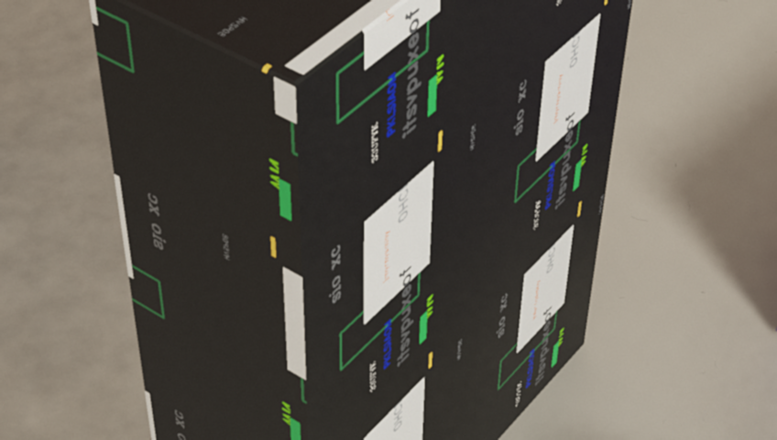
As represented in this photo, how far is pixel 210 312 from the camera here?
1.382 ft

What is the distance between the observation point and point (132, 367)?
176.6 centimetres

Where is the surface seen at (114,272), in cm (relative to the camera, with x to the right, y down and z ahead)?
(-33.2, 6.4, 187.8)

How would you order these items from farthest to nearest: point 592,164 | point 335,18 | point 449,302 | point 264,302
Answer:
point 592,164
point 449,302
point 264,302
point 335,18

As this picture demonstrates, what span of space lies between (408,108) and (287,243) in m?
0.047

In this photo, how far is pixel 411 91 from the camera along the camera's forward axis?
1.282 ft

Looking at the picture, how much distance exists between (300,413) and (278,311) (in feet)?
0.121

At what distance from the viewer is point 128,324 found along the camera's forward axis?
1.815 meters

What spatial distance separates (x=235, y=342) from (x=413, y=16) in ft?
0.349

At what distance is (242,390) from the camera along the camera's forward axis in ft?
1.425

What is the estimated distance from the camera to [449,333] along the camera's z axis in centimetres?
47.8

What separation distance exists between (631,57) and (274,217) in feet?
1.272

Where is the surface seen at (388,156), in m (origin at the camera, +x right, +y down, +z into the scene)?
(0.000, -0.016, 0.395)

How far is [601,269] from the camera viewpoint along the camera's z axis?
2.048ft

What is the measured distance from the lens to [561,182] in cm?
50.2

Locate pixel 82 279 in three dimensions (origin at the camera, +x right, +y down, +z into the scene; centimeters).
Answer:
(-36.9, 7.1, 186.9)

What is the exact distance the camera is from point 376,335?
0.435 m

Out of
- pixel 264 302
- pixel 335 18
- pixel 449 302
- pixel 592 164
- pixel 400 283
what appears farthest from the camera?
pixel 592 164

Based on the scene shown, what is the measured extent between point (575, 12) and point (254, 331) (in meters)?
0.134

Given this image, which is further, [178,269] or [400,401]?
[400,401]

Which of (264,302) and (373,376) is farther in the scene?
(373,376)

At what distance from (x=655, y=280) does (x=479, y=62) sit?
0.756 feet
